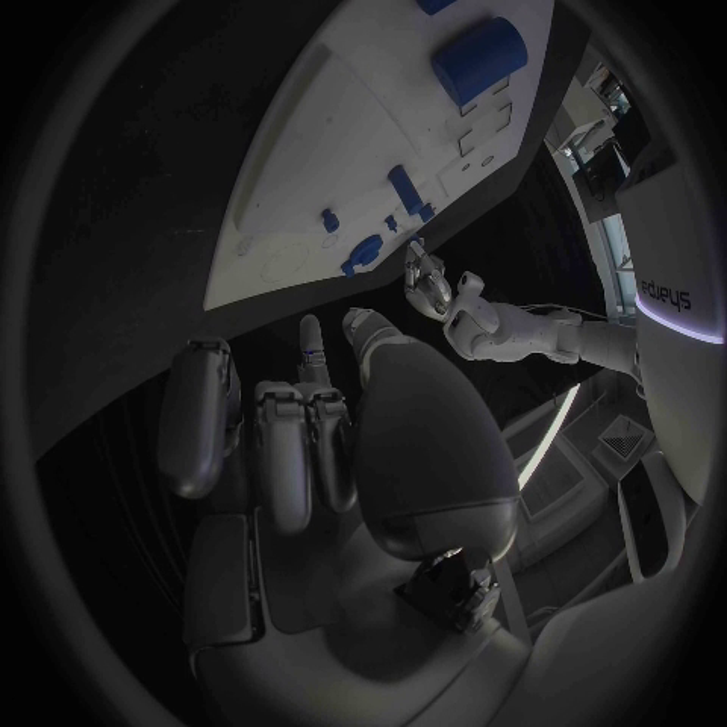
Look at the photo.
1. Which is at a greater distance from the camera, point 368,259 or the board at 349,168?
A: the board at 349,168 B: point 368,259
B
2. How far is point 318,240 from me, looking through this camera?
A: 22.0 centimeters B: 60.7 centimeters C: 36.5 centimeters
A
3. Could you estimate how far point 265,252 is from the camera?
A: 17.8 centimeters B: 11.4 centimeters
A
4. which is nearer, point 191,288 or point 220,196
A: point 191,288 B: point 220,196
B
5. Is point 296,302 less than 90 centimeters out from the lens?
A: No B: Yes
B
6. the depth at point 353,191?
A: 21.9 centimeters B: 15.5 centimeters
B
